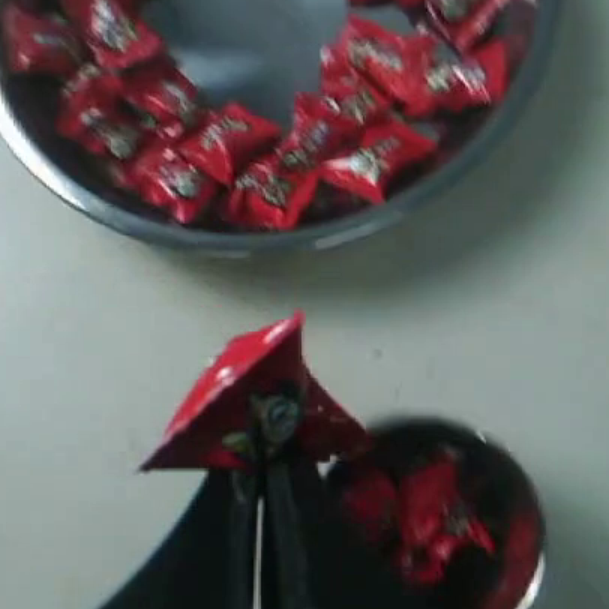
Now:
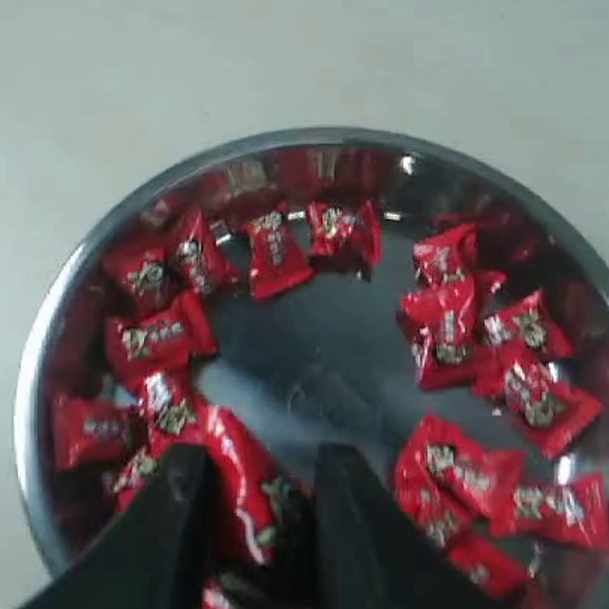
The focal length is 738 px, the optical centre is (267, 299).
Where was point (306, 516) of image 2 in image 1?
on the gripper
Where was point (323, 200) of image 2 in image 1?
out of view
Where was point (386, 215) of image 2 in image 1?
out of view
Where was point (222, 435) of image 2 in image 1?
moved
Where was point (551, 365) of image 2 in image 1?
out of view
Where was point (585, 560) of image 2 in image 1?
[482, 107]
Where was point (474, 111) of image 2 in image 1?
out of view
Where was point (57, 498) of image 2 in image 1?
[13, 90]
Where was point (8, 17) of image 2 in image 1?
out of view
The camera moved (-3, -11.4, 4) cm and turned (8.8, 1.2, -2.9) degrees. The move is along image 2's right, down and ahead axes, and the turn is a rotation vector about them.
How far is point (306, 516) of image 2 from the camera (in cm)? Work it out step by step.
Match in image 1: it moves with the camera, so can't triangulate
Depth by eye ≈ 9.5 cm
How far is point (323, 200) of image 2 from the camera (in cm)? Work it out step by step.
Match in image 1: out of view, so can't triangulate
Depth by eye ≈ 32.9 cm
